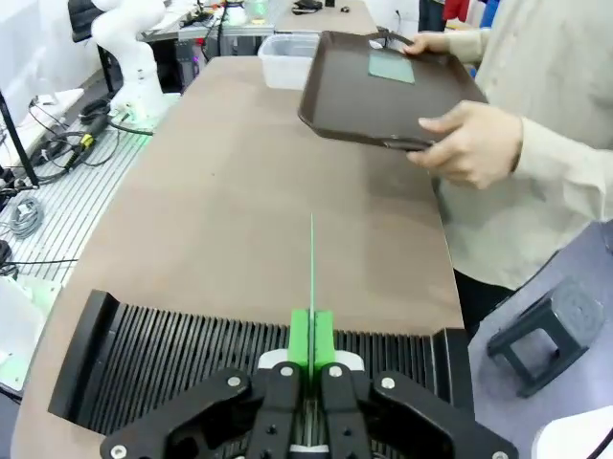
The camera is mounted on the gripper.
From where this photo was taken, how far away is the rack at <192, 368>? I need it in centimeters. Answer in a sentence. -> The camera is 36.7 centimetres from the rack at <192, 368>.
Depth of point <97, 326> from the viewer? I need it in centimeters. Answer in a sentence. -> It's 36.7 centimetres away.
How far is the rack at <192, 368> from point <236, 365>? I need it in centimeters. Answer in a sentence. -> My estimate is 5.3 centimetres.
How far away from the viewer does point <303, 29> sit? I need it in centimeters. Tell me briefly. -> 164.7 centimetres from the camera.
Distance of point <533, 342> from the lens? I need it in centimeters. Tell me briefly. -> Looks like 129.4 centimetres.
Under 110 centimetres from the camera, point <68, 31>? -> No
